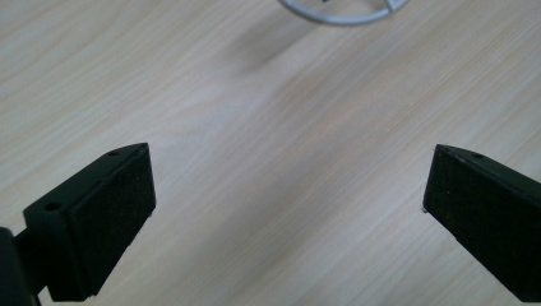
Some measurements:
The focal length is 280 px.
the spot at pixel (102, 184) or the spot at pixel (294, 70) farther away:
the spot at pixel (294, 70)
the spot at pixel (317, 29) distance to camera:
22.2 cm
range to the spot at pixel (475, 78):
21.1 cm
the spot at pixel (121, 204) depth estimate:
7.5 cm
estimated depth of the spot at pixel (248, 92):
20.8 cm
